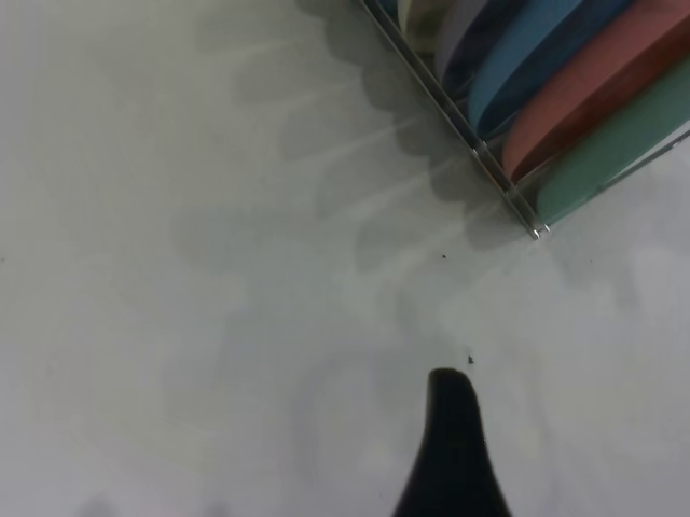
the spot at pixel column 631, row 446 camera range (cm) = 42.1
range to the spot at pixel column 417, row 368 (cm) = 36.2
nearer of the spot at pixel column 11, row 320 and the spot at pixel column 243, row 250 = spot at pixel column 11, row 320
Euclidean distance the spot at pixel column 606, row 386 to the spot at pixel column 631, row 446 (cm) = 3.9
